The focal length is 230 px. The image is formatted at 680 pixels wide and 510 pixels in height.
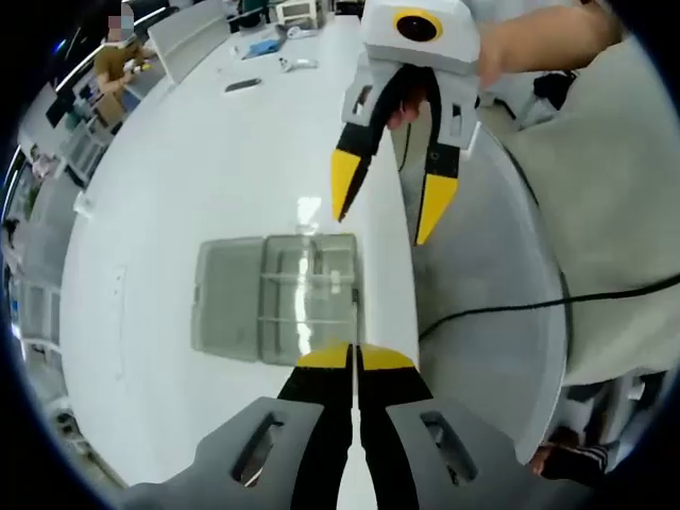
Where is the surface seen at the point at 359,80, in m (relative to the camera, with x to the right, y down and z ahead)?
(0.007, -0.122, 0.131)

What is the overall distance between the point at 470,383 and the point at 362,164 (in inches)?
10.76

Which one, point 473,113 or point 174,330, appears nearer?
point 473,113

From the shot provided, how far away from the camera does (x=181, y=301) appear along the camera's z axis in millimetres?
287

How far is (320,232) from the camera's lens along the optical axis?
0.332m

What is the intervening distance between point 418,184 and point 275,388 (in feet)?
1.233

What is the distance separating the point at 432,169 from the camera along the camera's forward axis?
0.135 metres

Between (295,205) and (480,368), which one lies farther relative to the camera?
(295,205)

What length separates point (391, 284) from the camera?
306mm

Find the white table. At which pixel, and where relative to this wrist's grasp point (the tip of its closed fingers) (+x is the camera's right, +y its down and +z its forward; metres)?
(213, 170), offset (-0.274, -0.207, 0.251)

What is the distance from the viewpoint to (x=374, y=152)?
150 mm

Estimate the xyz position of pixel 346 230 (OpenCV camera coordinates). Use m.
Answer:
(-0.005, -0.027, 0.333)

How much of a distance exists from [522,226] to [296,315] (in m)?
0.298

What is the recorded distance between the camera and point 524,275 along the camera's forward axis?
0.626 ft

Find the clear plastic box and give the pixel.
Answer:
[278, 298]

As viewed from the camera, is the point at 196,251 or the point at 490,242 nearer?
the point at 490,242

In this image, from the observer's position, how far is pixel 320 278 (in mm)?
306

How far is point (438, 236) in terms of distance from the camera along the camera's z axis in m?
0.310

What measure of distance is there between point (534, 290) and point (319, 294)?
268 millimetres
